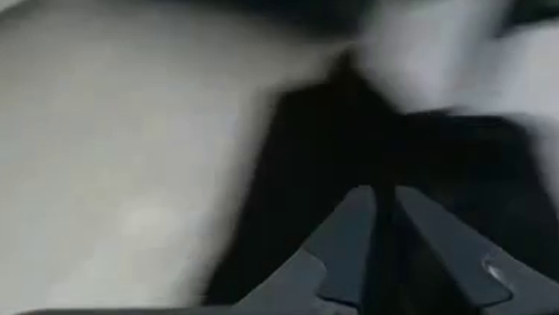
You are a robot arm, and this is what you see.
Along the optical axis, what's the offset from the surface at 9,300 to the surface at 390,107? (Unit: centimetres) -> 9.2
Determine whether the surface at 511,284 is positioned farther from the camera than the surface at 125,11. -> No
Which is nearer in depth, the surface at 421,246 or the surface at 35,305? -> surface at 421,246
